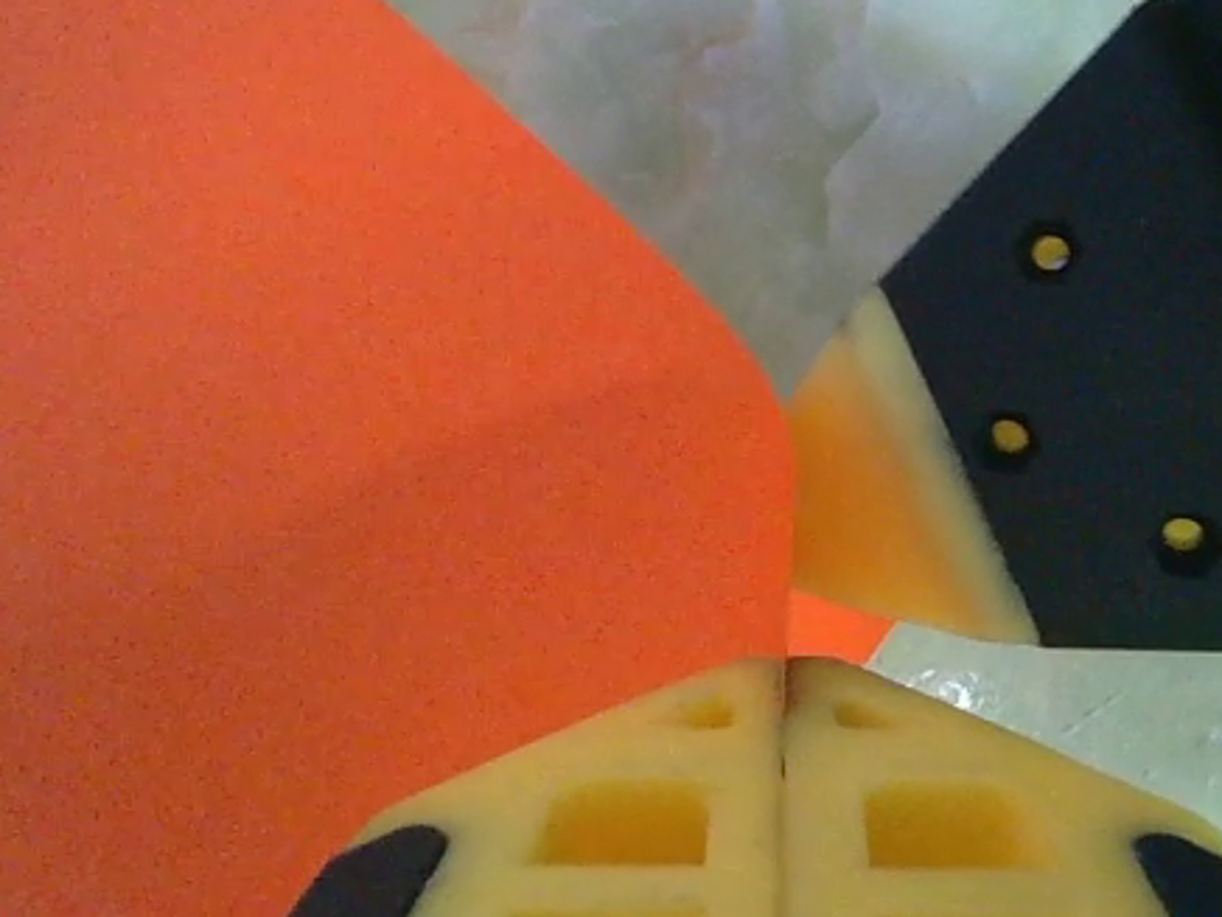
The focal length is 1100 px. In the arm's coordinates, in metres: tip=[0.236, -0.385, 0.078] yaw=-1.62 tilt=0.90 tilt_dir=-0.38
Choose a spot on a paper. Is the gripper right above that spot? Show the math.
Paper: pixel (239, 447)
Going straight down, the gripper lands at: (621, 656)
Error right in the image ~ -0.050 m
Error up in the image ~ 0.024 m
Image right, in the arm's axes = (cos(yaw), sin(yaw)) = (cos(-1.62), sin(-1.62)) = (-0.049, -0.999)
Image up, in the arm's axes = (-sin(yaw), cos(yaw)) = (0.999, -0.049)
Move = error right * image right + error up * image up = -0.050 * (-0.049, -0.999) + 0.024 * (0.999, -0.049) = (0.026, 0.049) m
New position = tip + move = (0.236, -0.385) + (0.026, 0.049) = (0.262, -0.336) m
Length of the move = sqrt(0.026**2 + 0.049**2) = 0.055 m
Lined up (within 0.02 m)? 0.055 >= 0.02, so no
